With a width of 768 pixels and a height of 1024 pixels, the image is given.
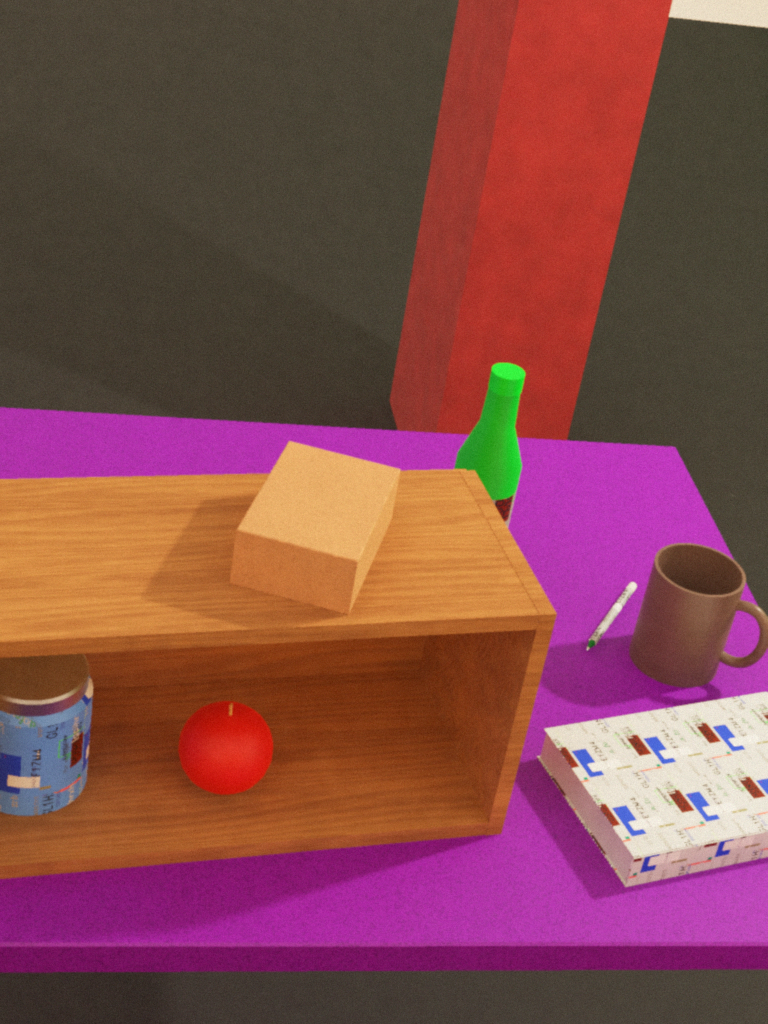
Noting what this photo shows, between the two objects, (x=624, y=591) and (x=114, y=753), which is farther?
(x=624, y=591)

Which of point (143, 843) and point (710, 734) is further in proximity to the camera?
point (710, 734)

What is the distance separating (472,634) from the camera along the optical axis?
137.1 cm

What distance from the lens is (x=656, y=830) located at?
52.88 inches

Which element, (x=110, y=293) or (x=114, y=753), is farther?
(x=110, y=293)

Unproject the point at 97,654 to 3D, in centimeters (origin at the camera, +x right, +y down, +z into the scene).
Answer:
(-23.2, 11.5, 139.4)

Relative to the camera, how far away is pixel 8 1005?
2012mm

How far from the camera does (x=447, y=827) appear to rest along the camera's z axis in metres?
1.339

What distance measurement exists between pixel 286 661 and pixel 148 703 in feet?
0.403

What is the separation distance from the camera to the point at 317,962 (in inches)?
49.04

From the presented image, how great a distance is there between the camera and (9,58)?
460.5 cm

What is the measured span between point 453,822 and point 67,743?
307mm

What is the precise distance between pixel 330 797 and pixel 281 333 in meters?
2.258

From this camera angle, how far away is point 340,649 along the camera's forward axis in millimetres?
1461

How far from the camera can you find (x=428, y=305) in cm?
304.1

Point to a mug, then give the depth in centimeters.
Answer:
(689, 620), 151.5 centimeters

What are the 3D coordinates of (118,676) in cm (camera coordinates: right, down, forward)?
(-21.7, 13.5, 141.2)

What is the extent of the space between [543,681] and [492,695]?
0.207 metres

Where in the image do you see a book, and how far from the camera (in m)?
(668,785), 1.390 m
